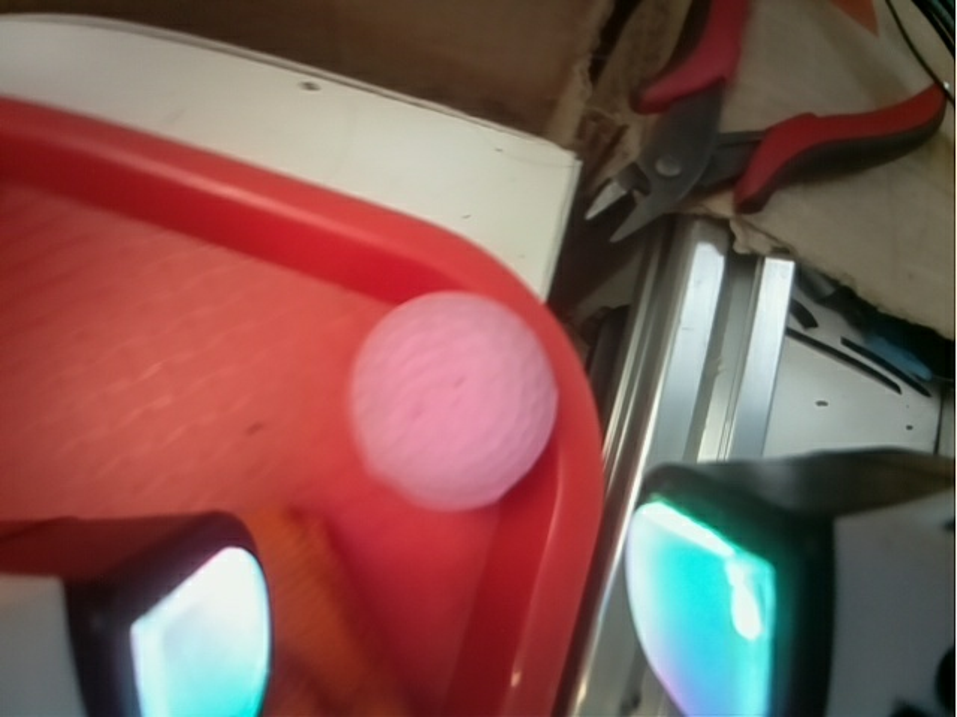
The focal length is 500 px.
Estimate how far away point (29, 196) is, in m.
0.11
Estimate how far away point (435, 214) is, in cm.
13.0
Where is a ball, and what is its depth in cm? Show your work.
Location: (455, 401)
Opposite edges: (389, 484), (515, 312)
Size in pixels = sqrt((515 - 389)^2 + (484 - 312)^2) = 213 px
True size: about 4.0 cm
Depth = focal length * true size / size in pixels = 500 * 4.0 / 213 = 9.4 cm
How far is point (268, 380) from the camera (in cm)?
11.3
